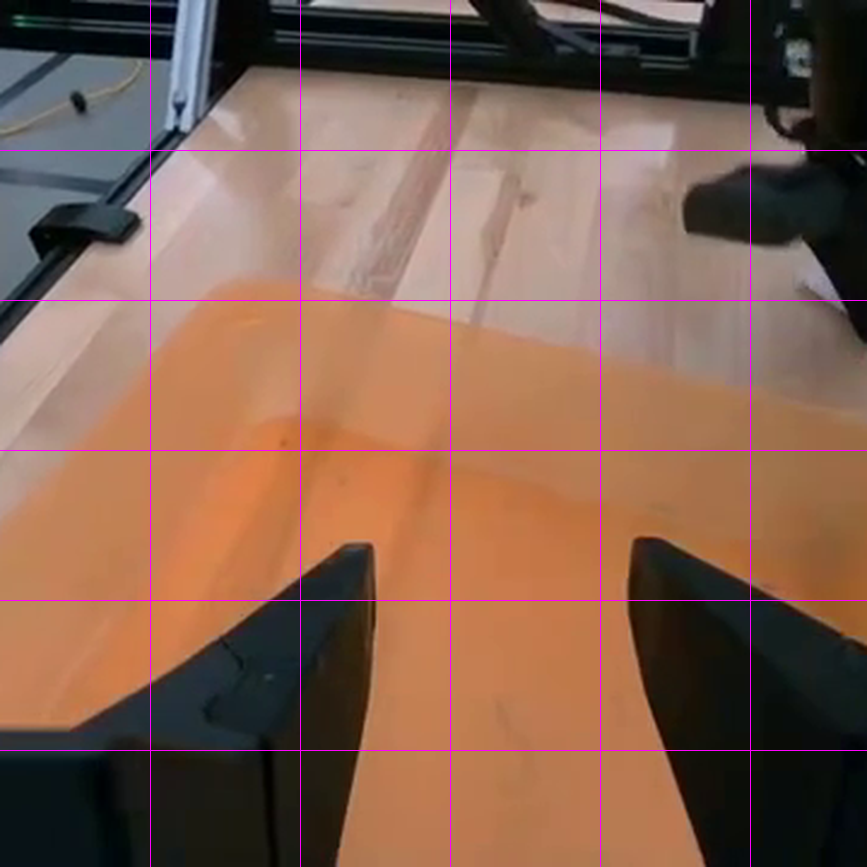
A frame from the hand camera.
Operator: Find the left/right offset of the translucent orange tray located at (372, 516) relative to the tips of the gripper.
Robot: Left: 3 cm.
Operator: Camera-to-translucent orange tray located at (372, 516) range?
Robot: 31 cm.
